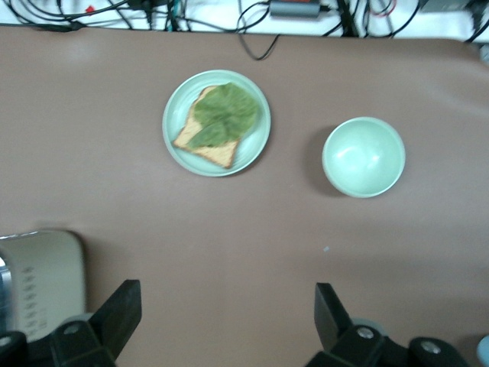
I'm curious how wide the pale blue cup at (364,153) is. Use centimetres. A rough figure will do. Answer: 14
Find the distance between the pale blue cup at (364,153) and the camera. Use centimetres. A rough figure will do. Answer: 54
